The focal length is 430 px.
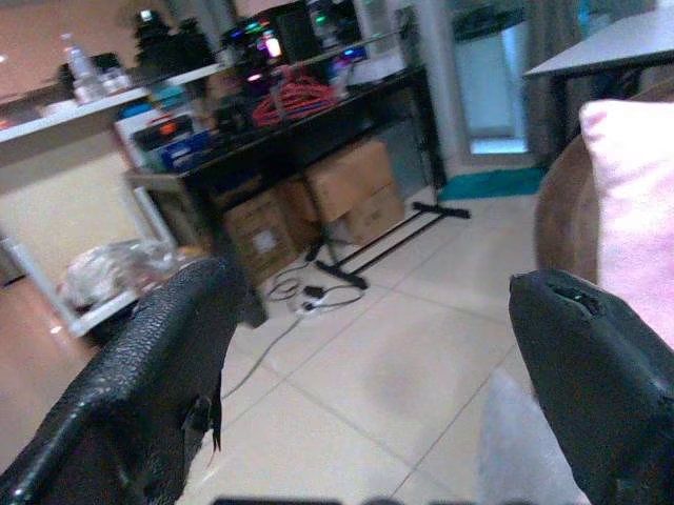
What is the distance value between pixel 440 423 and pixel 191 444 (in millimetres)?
1134

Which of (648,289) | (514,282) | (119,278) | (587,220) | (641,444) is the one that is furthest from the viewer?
(119,278)

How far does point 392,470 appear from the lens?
102.4cm

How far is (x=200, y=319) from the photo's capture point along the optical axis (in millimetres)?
74

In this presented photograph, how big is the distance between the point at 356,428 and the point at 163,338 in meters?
1.19

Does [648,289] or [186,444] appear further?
[648,289]

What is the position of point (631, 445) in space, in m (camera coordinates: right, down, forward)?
(0.042, 0.028, 0.063)

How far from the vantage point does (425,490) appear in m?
0.96

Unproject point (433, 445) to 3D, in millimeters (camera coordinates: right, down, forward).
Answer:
(217, 475, 1050)

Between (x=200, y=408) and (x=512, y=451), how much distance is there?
0.63m

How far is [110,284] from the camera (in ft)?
5.67

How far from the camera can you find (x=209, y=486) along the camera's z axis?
113.6 cm

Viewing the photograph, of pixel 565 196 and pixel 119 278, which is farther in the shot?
pixel 119 278

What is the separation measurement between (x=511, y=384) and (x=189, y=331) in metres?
0.71

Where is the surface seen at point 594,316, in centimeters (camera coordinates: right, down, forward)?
(4.3, 1.1, 7.4)

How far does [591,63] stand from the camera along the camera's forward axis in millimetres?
961

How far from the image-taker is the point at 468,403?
1124mm

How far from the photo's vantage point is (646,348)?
2.63 inches

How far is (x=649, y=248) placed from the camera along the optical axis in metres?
0.28

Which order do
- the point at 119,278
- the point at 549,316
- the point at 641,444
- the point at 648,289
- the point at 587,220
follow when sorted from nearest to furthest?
1. the point at 641,444
2. the point at 549,316
3. the point at 648,289
4. the point at 587,220
5. the point at 119,278

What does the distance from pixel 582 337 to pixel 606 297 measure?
0.01 metres

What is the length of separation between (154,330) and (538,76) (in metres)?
1.19

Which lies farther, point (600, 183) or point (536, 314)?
point (600, 183)
